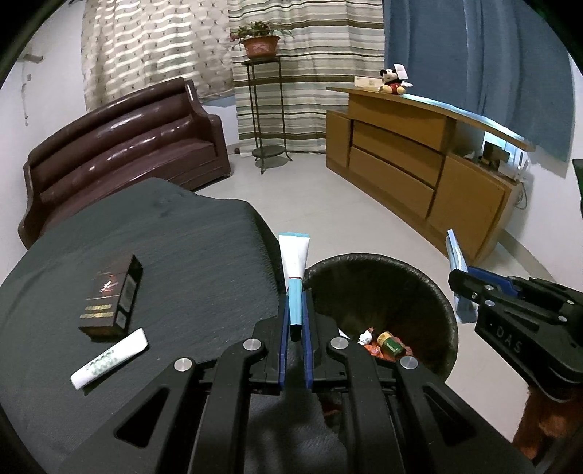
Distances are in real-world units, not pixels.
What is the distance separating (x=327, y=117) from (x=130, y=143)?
5.376 feet

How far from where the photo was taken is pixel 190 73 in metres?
1.453

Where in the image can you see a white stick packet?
(109,359)

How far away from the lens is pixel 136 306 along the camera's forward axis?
0.166m

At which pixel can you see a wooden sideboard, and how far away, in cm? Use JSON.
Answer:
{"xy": [419, 160], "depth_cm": 88.9}

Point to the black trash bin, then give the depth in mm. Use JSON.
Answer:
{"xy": [419, 277], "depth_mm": 305}

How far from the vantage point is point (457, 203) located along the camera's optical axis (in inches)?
30.47

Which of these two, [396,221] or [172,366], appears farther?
[396,221]

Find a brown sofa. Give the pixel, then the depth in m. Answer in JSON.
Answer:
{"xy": [120, 153], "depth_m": 1.312}

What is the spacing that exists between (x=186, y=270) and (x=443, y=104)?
152.5 centimetres

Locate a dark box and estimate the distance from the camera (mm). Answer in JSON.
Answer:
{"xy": [111, 297], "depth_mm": 147}

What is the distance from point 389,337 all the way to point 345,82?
1870 mm

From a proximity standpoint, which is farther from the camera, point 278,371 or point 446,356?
point 446,356

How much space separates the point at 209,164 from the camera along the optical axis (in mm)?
1544

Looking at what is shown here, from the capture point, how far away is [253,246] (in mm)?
219

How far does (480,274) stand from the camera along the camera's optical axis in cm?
13.5

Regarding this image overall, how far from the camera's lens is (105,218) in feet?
1.049

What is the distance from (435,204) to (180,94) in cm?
216.2

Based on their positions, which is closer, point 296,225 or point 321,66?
point 296,225

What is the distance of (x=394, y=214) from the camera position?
4.015 ft

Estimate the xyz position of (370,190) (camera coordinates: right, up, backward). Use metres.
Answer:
(0.487, 0.355, -1.350)

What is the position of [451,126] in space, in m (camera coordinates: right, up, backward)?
(0.641, 0.487, -0.652)

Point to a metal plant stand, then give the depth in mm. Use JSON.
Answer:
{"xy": [268, 151], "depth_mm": 1768}
